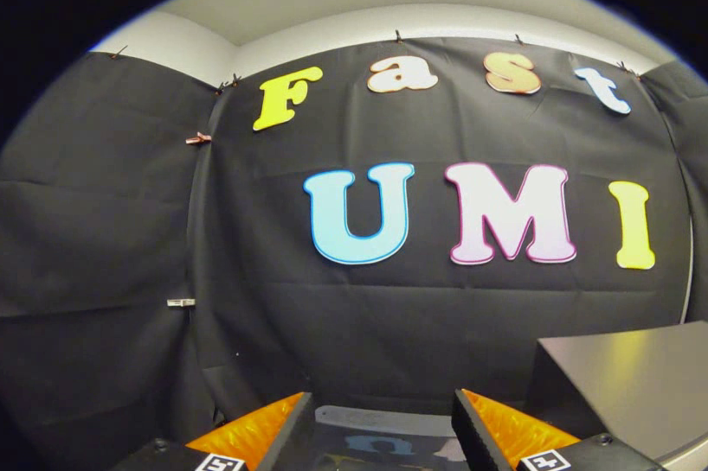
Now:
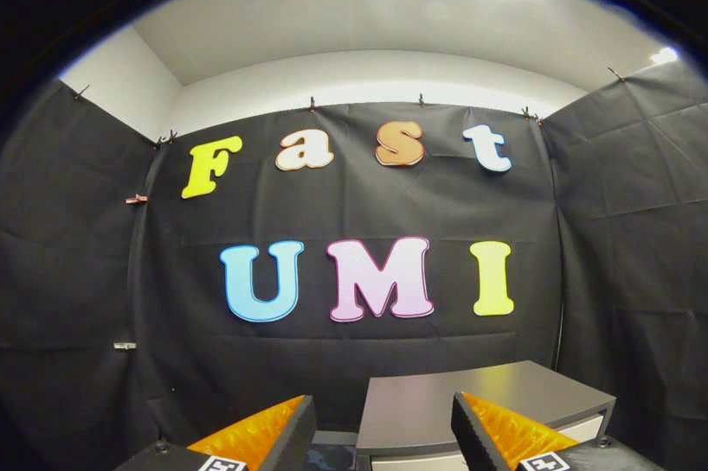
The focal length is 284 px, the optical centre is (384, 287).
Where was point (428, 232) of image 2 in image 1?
[562, 162]
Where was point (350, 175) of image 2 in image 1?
[463, 96]
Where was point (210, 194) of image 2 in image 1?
[289, 122]
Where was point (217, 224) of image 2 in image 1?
[299, 151]
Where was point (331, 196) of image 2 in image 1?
[443, 117]
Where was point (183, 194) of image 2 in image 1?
[255, 126]
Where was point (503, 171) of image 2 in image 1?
[624, 113]
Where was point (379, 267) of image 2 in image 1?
[512, 197]
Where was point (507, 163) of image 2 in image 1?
[626, 107]
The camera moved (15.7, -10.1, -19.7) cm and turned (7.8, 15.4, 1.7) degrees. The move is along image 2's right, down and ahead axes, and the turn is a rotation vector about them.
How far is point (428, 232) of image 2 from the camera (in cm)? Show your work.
Match in image 1: (562, 162)
Lens distortion: too large to triangulate
Estimated depth ≈ 97.5 cm
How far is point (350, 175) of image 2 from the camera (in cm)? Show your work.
Match in image 1: (463, 96)
Lens distortion: too large to triangulate
Estimated depth ≈ 98.5 cm
